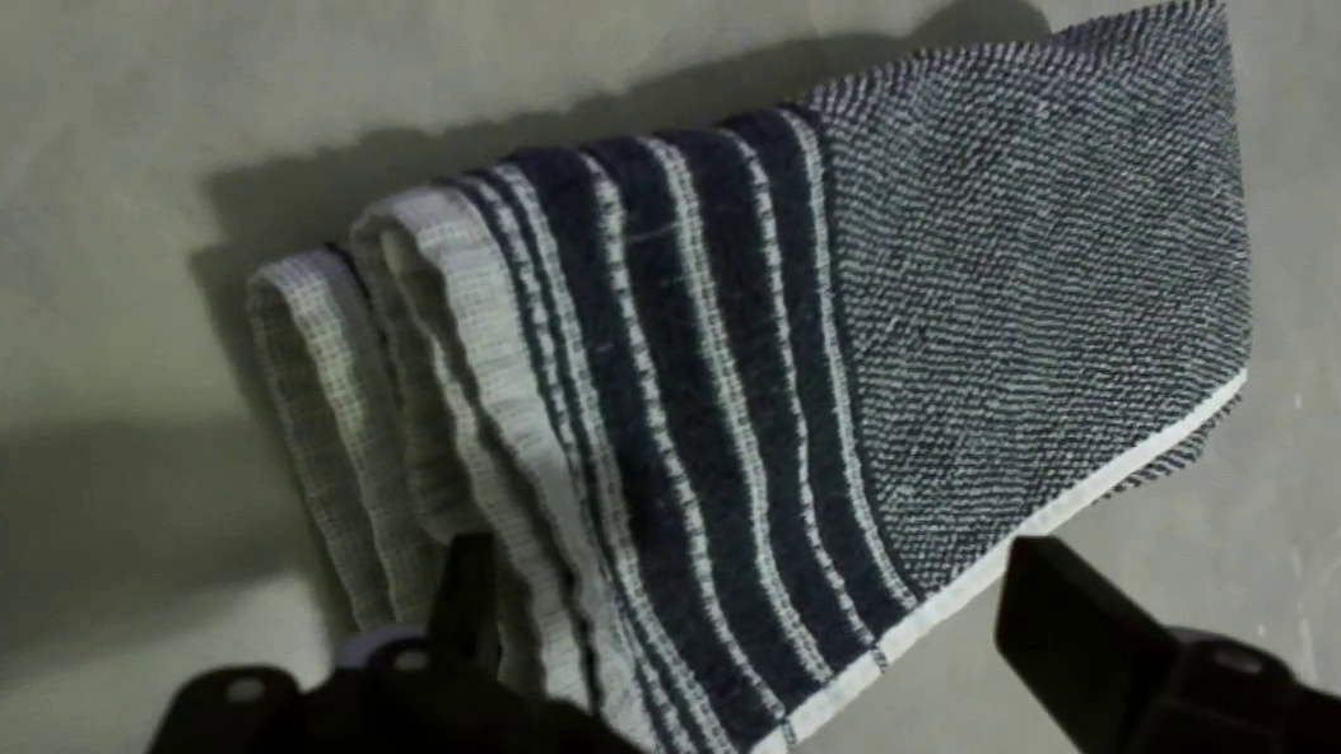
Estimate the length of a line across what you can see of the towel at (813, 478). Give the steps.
Real span ≈ 13.5 cm
Edge pixels: (726, 121), (865, 687)
Apparent span = √((865 - 726)² + (687 - 121)²) = 583 px
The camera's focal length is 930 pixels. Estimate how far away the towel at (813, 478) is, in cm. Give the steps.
Distance from the camera = focal length · real span / apparent span = 930 · 13.5 / 583 = 21.5 cm
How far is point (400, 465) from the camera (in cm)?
17.2
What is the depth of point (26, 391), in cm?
15.7
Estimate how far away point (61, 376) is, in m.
0.161
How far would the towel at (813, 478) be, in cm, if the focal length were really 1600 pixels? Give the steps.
Distance from the camera = focal length · real span / apparent span = 1600 · 13.5 / 583 = 37.0 cm
